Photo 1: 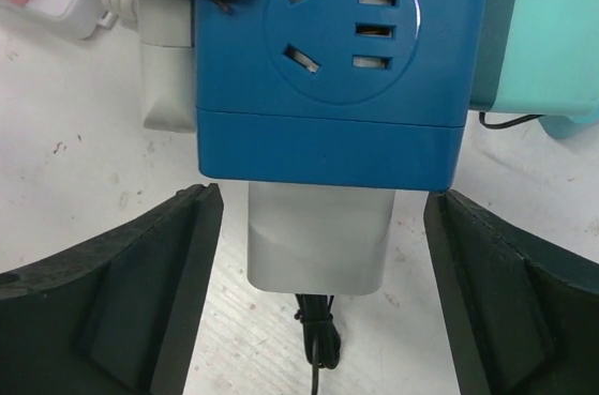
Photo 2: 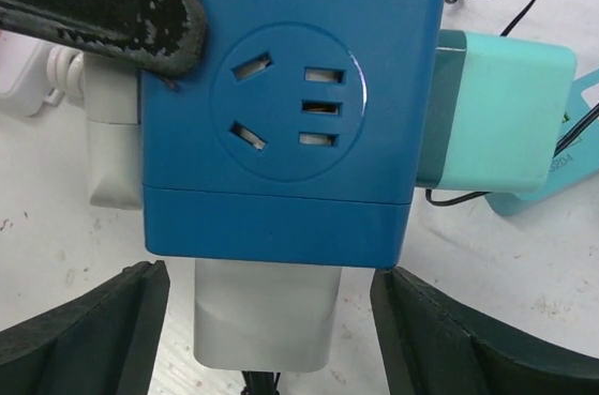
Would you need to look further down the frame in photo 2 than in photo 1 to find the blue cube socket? yes
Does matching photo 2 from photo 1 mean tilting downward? no
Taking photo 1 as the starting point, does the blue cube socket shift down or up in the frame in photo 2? down
